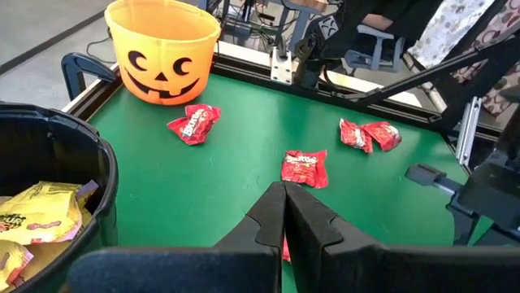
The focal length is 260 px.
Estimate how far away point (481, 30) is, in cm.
252.8
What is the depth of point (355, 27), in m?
0.459
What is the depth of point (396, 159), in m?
0.527
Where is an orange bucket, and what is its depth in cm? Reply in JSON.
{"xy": [165, 32], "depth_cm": 50.6}
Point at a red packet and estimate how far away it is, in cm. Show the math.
Position in the image: (304, 170)
Edges: (282, 169), (325, 169)
Apparent span = 325 - 282 = 43 px
Real span ≈ 7.2 cm
Distance = focal length * real span / apparent span = 260 * 7.2 / 43 = 43.5 cm
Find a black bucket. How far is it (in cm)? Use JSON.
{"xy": [54, 150], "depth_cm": 25.0}
